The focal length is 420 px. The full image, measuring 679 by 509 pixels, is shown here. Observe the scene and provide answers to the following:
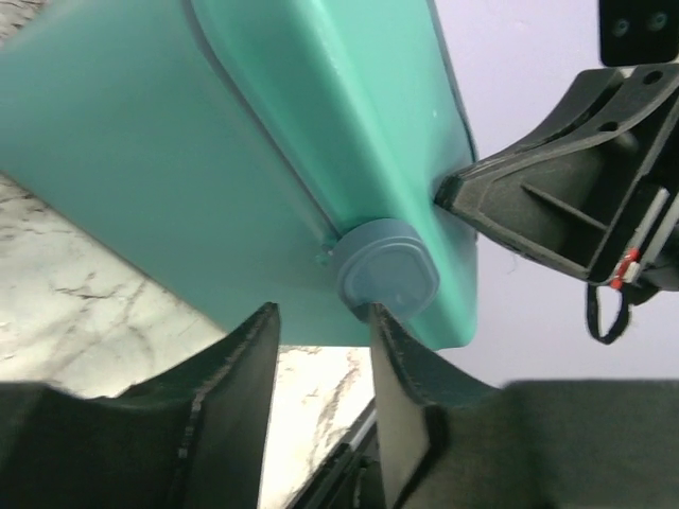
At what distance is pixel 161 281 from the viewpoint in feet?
0.715

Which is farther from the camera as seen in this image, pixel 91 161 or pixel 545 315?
pixel 545 315

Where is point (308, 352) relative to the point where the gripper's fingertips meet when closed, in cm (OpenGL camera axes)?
(-2.3, -6.2, -21.1)

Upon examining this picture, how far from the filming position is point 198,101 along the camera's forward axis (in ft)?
0.363

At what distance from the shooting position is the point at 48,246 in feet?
0.591

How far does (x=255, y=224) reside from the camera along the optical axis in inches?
6.11

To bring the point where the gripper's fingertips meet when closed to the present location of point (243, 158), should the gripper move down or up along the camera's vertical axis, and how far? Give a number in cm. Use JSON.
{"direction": "up", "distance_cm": 5.0}

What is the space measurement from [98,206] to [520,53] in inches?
22.38

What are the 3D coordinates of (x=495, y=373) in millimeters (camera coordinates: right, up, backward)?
(237, -177, -641)

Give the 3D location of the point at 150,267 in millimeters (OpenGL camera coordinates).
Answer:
(-96, -4, -207)

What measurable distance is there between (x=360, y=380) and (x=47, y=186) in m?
0.352

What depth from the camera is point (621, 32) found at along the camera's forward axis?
0.215 metres

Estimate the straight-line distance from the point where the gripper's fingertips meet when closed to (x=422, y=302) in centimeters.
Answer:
3.7

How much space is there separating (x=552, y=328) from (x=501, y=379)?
4.39 inches

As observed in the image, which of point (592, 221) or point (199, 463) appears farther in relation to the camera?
point (592, 221)

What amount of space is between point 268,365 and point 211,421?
0.191 ft

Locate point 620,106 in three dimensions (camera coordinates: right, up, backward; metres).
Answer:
(0.120, 0.067, -0.178)

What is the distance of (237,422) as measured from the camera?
9.6cm

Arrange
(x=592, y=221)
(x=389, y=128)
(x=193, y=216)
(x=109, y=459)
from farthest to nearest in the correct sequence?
(x=592, y=221) → (x=193, y=216) → (x=389, y=128) → (x=109, y=459)

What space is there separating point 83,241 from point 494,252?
54.0 cm

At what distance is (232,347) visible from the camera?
0.334ft

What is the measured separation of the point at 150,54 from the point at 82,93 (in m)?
0.032

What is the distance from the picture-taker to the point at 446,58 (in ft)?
0.741

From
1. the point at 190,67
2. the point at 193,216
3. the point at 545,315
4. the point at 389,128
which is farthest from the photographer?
the point at 545,315

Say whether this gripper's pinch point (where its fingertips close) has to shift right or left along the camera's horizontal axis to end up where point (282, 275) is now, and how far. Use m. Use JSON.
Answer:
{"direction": "left", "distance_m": 0.020}

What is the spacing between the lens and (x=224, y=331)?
0.887 ft

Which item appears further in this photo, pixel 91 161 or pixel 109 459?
pixel 91 161
